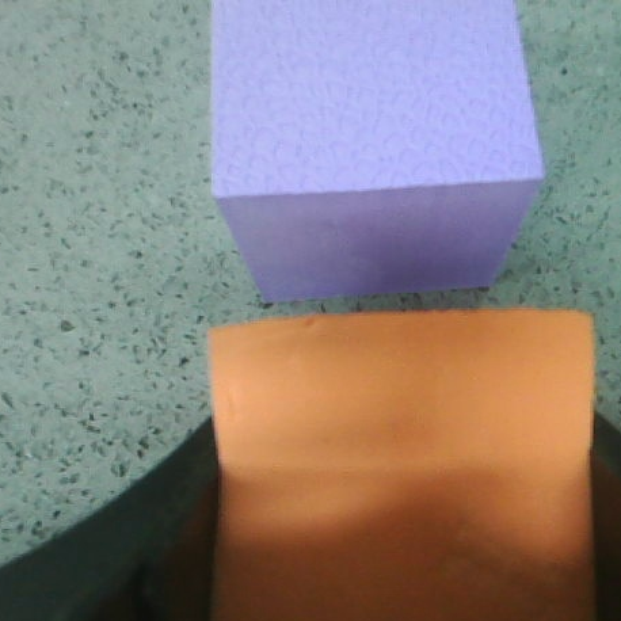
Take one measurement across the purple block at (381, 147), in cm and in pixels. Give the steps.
Physical size ≈ 5.9 cm
Opposite edges: (213, 150), (538, 146)
Size in the image = √((538 - 213)² + (150 - 146)²) = 325 px
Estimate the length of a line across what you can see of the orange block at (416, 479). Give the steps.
Physical size ≈ 5.2 cm
Opposite edges: (222, 481), (589, 479)
Size in the image = √((589 - 222)² + (481 - 479)²) = 367 px
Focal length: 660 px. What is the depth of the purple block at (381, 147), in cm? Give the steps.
Distance from the camera = focal length × physical size / size in the image = 660 × 5.9 / 325 = 12.0 cm
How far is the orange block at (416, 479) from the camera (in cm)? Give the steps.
Distance from the camera = focal length × physical size / size in the image = 660 × 5.2 / 367 = 9.4 cm
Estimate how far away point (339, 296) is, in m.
0.17
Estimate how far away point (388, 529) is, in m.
0.09
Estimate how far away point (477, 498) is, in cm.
9.4
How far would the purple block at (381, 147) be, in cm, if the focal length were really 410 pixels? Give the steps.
Distance from the camera = focal length × physical size / size in the image = 410 × 5.9 / 325 = 7.4 cm
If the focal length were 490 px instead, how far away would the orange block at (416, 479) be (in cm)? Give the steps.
Distance from the camera = focal length × physical size / size in the image = 490 × 5.2 / 367 = 6.9 cm
